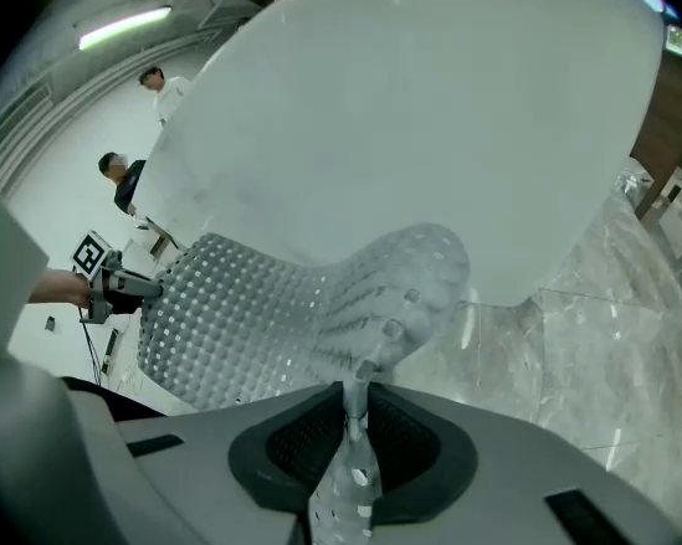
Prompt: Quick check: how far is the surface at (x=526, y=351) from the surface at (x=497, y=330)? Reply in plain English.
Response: Just about 0.099 metres.

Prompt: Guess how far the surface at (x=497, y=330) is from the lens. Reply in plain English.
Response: I'd say 0.349 metres.

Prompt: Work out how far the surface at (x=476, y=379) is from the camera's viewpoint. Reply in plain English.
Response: The camera is 0.320 metres from the surface at (x=476, y=379).

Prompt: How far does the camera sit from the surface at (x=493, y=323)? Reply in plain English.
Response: 0.360 metres from the camera.

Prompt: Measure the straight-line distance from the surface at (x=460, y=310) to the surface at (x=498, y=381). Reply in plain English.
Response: Looks like 0.197 metres.

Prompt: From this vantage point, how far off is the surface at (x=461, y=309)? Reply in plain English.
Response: About 0.404 metres.

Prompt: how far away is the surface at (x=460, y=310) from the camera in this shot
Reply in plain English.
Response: The depth is 0.403 metres.

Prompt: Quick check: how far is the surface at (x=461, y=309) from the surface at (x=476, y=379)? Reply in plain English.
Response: approx 0.171 metres

